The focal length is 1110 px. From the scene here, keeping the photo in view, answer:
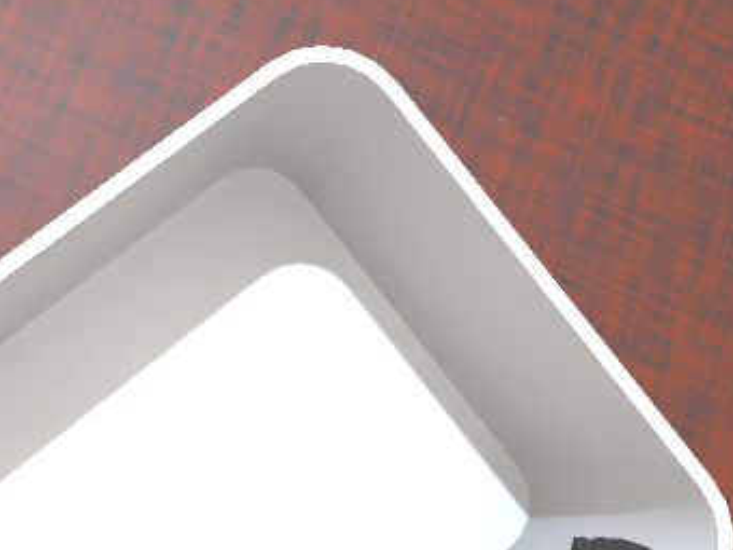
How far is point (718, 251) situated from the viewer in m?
0.241

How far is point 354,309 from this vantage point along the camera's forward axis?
21.7 centimetres

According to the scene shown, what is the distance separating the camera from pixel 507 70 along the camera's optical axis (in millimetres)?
235

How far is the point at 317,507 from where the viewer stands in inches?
8.31

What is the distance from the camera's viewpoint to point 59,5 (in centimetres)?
21.4

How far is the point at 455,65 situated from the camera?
0.762 feet

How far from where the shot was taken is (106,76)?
0.214 meters

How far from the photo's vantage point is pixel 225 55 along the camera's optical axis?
0.221 metres

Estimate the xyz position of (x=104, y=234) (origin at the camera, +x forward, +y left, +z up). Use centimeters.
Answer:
(16.8, 4.0, 0.6)

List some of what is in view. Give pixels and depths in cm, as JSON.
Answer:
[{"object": "bin", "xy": [177, 507], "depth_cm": 20.5}]
